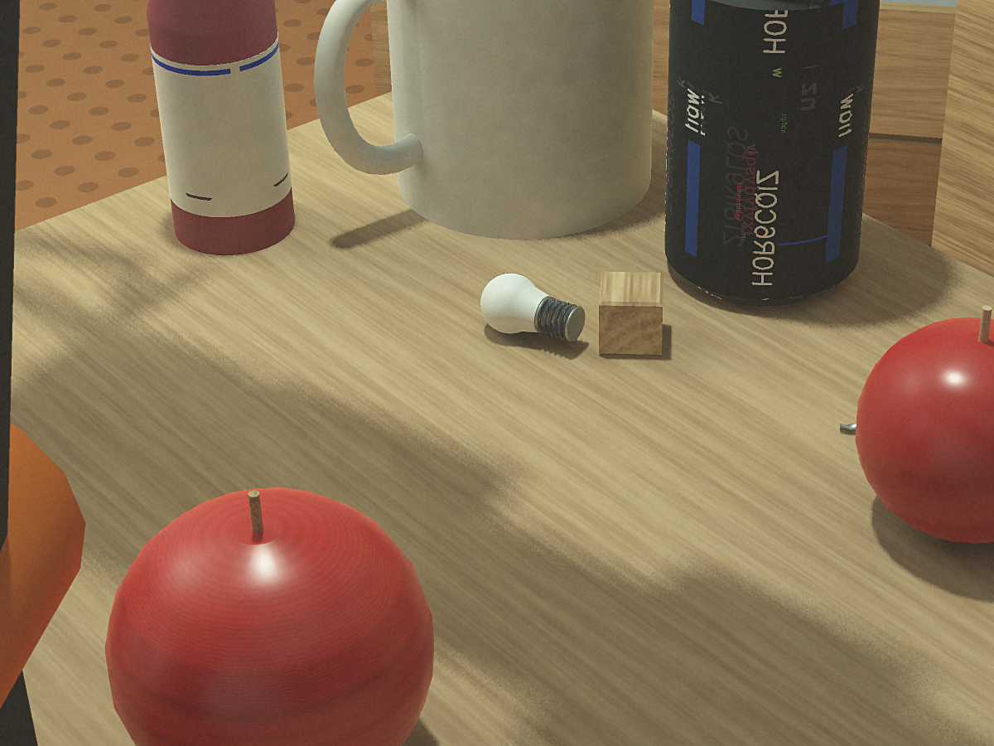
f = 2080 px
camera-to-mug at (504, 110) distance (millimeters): 688
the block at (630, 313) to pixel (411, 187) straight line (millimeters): 122
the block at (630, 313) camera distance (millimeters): 644
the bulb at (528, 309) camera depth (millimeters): 652
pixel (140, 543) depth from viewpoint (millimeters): 580
